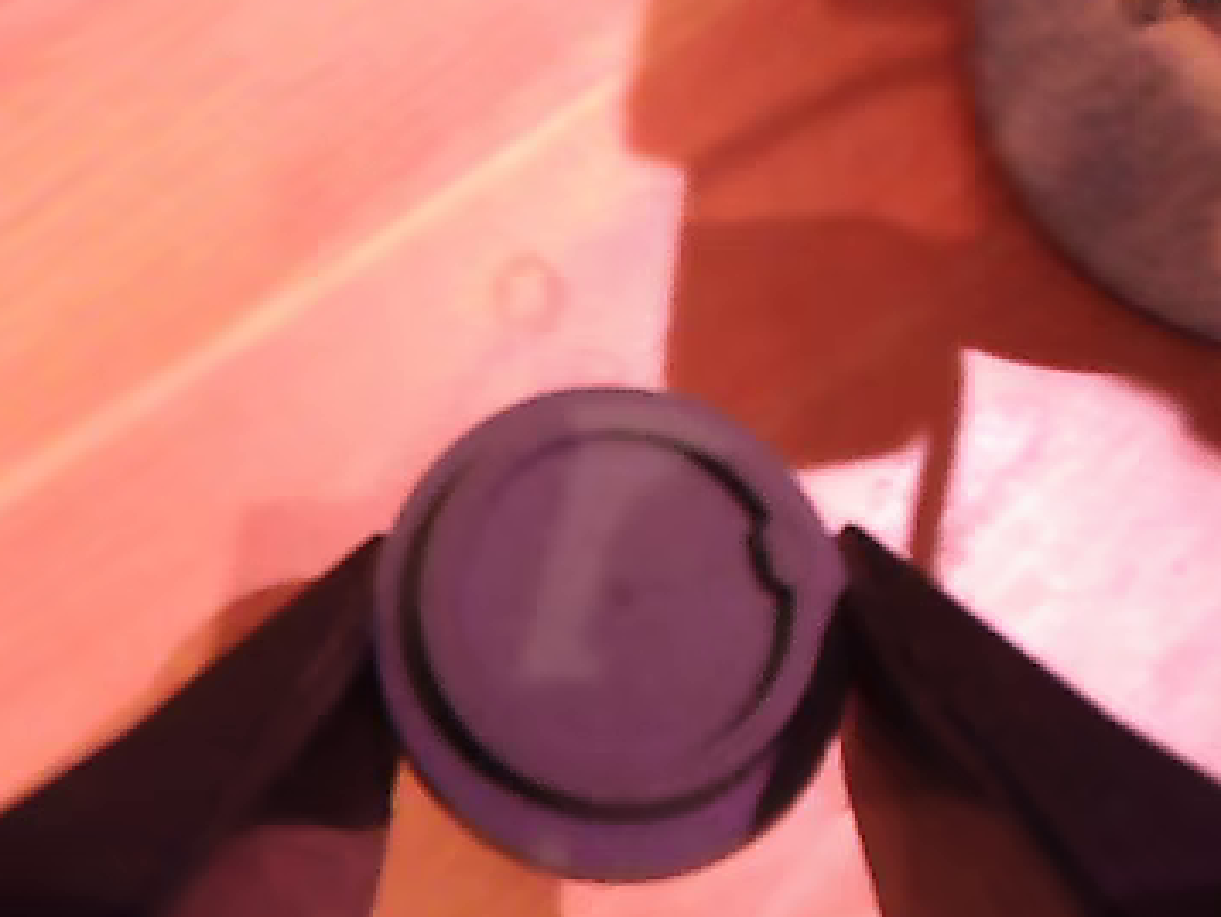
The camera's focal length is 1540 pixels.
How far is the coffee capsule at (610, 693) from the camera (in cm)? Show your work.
Actual size ≈ 3.8 cm
Opposite edges: (610, 388), (610, 881)
Size in pixels = 881 − 388 = 493 px
Distance from the camera = focal length × actual size / size in pixels = 1540 × 3.8 / 493 = 11.9 cm
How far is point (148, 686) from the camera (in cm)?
18.1
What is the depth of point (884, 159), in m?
0.210
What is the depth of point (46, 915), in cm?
6.8
